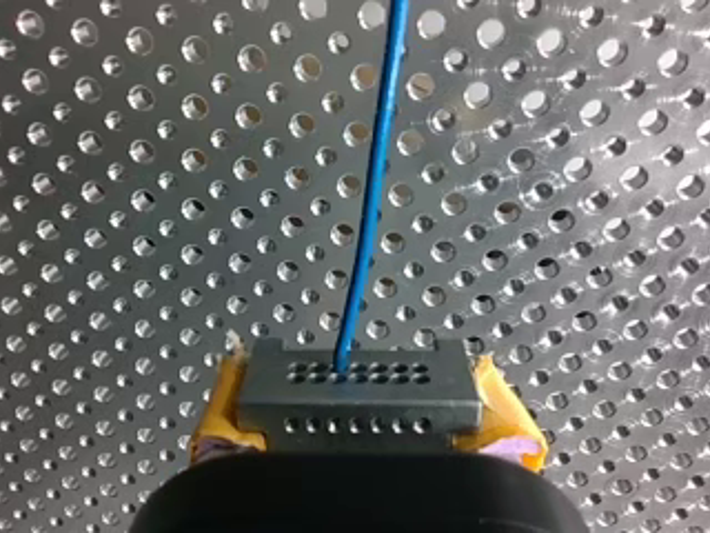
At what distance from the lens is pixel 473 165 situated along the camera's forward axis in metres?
0.245

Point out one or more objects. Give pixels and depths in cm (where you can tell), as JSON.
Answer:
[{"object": "grey connector", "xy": [360, 389], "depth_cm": 11.4}, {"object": "blue cable", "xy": [371, 200]}]

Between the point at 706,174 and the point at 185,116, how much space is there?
0.617 ft

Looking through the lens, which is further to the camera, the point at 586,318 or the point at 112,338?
the point at 112,338

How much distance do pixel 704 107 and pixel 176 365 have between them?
23.2 centimetres

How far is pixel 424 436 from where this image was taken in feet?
0.368

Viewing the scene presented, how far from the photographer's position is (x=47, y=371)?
30.8 cm

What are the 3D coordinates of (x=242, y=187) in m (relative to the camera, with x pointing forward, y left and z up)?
(0.258, 0.043, 0.030)

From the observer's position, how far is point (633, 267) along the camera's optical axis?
25.6 cm

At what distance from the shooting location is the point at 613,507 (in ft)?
1.012

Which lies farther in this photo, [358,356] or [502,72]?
[502,72]

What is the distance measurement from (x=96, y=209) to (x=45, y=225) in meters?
0.026

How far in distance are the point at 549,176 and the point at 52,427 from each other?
0.841 ft

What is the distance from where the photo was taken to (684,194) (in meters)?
0.243

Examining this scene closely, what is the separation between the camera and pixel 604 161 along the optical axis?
240mm

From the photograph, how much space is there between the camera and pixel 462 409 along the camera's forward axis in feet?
0.363

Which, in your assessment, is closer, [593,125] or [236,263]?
[593,125]

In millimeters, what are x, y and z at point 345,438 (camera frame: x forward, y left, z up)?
(114, 2, -30)
